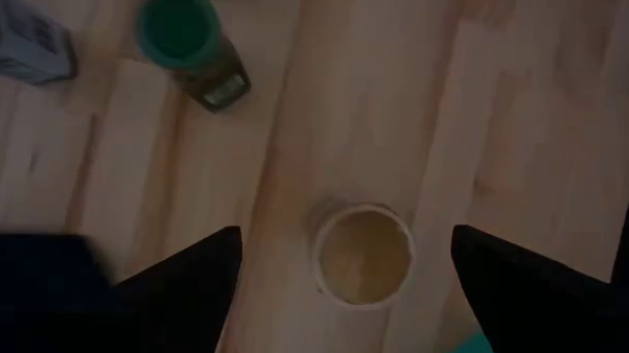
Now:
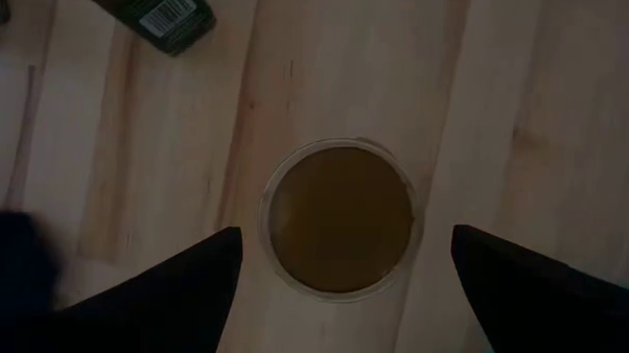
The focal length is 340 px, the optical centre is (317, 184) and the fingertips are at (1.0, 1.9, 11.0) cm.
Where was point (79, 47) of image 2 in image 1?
[136, 102]
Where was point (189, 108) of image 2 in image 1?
[226, 155]
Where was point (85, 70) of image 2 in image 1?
[140, 120]
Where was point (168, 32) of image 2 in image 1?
[220, 101]
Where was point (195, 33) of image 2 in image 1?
[236, 97]
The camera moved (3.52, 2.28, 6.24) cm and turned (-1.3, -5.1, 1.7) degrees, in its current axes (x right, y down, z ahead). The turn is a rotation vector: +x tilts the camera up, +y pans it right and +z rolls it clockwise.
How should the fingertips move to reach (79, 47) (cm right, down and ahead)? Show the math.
Same point in image 1: (136, 102)
Lens distortion: small
Without the rotation = (136, 102) rotated by (1.3, 5.1, -1.7) degrees = (170, 102)
Parallax in x = 170 - 79 = 91 px
Pixels from centre = 170 - 317 = -147 px
Depth = (focal length · move right - pixels from centre · move ahead) / parallax = (340 · 3.52 - (-147) · 6.24) / 91 = (1196.8 - (-917.28)) / 91 = 2114.08 / 91 = 23.2 cm
Right of the camera ≈ -16.5 cm
Down from the camera ≈ -9.5 cm
Offset = (right, down, depth) - fingertips = (-16.5, -9.5, 23.2) - (1.0, 1.9, 11.0) = (-17.5, -11.4, 12.2) cm
Would closing now pinch that exact spot? no
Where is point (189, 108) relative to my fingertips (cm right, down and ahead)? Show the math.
Same point in image 1: (226, 155)
Lens distortion: small
Without the rotation = (226, 155) rotated by (1.3, 5.1, -1.7) degrees = (257, 150)
Parallax in x = 257 - 189 = 68 px
Pixels from centre = 257 - 317 = -60 px
Depth = (focal length · move right - pixels from centre · move ahead) / parallax = (340 · 3.52 - (-60) · 6.24) / 68 = (1196.8 - (-374.4)) / 68 = 1571.2 / 68 = 23.1 cm
Right of the camera = (x - centre x) · depth / focal length = (189 - 317) · 23.1 / 340 = -8.7 cm
Down from the camera = (y - centre y) · depth / focal length = (108 - 184) · 23.1 / 340 = -5.2 cm
Offset = (right, down, depth) - fingertips = (-8.7, -5.2, 23.1) - (1.0, 1.9, 11.0) = (-9.7, -7.1, 12.1) cm
Would closing now pinch that exact spot? no
